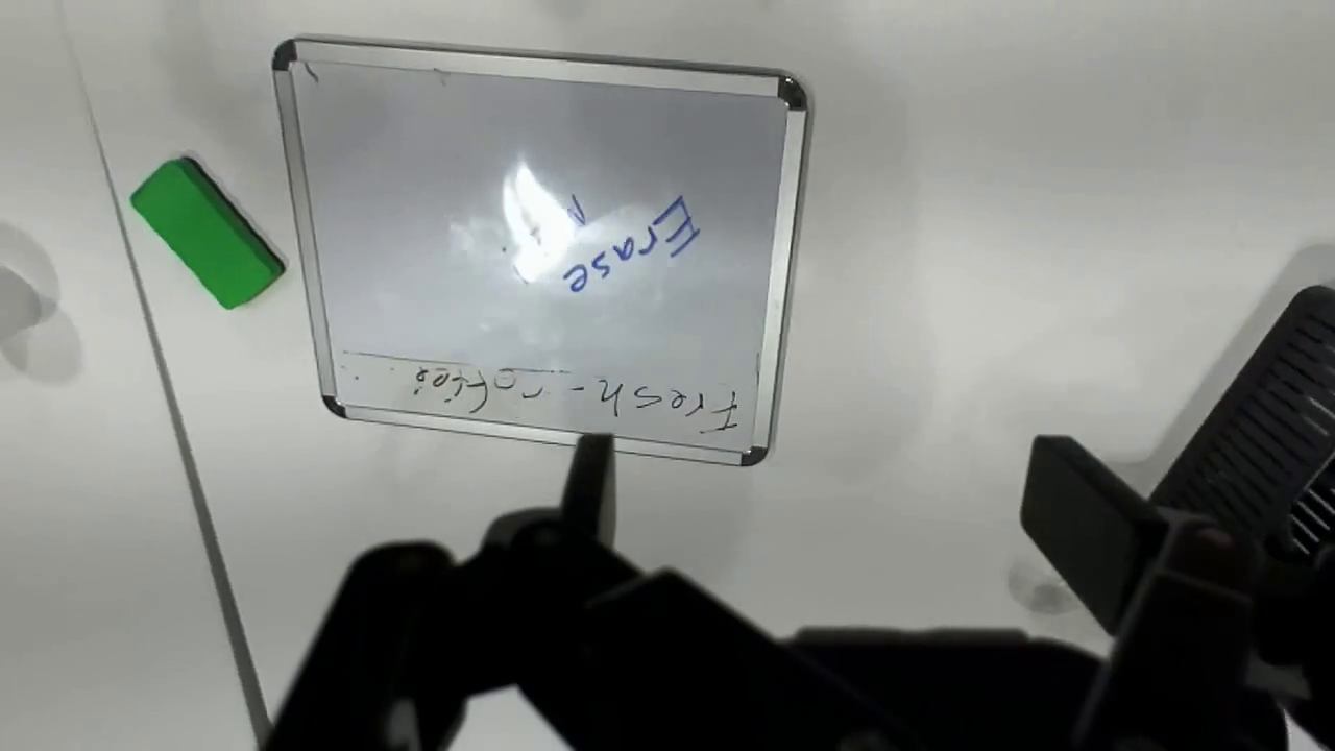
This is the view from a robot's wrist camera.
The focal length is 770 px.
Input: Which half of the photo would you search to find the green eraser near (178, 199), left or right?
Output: left
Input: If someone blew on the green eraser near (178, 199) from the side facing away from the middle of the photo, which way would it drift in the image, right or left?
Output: right
